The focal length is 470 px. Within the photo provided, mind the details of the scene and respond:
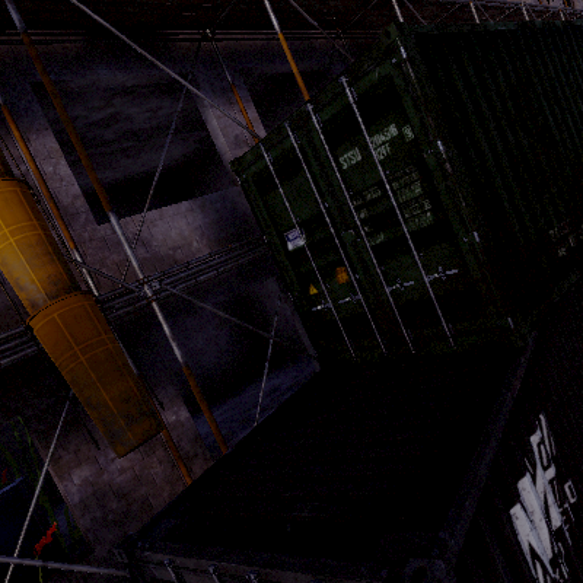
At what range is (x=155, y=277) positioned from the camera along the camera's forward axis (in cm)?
542

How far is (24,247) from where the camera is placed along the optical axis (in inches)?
132

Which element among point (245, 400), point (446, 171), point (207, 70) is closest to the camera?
point (446, 171)

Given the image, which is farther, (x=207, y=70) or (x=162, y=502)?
(x=207, y=70)

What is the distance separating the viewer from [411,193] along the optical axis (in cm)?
390

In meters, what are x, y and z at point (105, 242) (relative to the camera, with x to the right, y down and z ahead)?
(-2.75, -0.72, 6.94)

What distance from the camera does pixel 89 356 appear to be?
10.7 feet

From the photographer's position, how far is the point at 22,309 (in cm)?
606

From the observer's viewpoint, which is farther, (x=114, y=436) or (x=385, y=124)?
(x=385, y=124)

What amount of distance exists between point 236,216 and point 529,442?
21.3ft

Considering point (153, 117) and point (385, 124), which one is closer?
point (385, 124)

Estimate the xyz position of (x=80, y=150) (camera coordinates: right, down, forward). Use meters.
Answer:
(-2.32, -1.54, 5.20)

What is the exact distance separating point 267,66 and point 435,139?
24.5 feet

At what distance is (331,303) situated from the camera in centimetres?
502

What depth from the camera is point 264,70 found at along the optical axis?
10.0 m

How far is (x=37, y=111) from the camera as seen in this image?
675 centimetres

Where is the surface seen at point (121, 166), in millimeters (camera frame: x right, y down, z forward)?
(-4854, -3553, 13490)

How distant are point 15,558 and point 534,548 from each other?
4123mm

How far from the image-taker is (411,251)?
411 cm

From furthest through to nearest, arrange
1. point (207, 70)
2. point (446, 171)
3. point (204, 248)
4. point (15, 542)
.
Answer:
point (207, 70) → point (204, 248) → point (15, 542) → point (446, 171)

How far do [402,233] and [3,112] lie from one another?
5552 mm

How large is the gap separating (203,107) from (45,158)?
10.5ft

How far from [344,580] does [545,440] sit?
2.16 m
